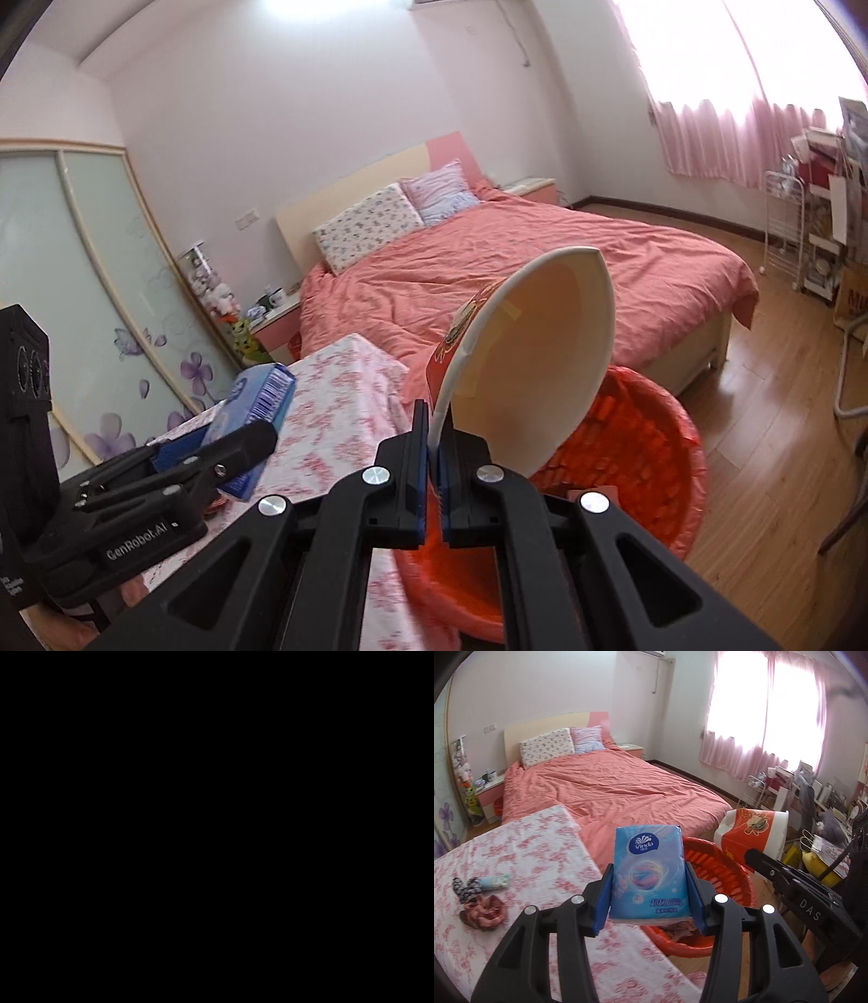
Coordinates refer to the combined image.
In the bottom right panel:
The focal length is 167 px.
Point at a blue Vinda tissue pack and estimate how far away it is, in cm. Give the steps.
Pixel: (649, 872)
Edges: (613, 876), (685, 874)
Size in the image = √((685 − 613)² + (876 − 874)²) = 72 px
Physical size ≈ 4.8 cm
Depth = focal length × physical size / size in the image = 167 × 4.8 / 72 = 11.1 cm
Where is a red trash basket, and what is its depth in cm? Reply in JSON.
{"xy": [721, 875], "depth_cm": 39.2}
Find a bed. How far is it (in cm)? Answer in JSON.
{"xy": [607, 789], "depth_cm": 111.9}
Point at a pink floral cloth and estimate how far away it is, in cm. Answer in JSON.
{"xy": [524, 854], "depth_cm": 29.1}
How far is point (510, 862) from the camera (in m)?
0.27
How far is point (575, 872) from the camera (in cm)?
28.5
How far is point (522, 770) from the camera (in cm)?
130.3
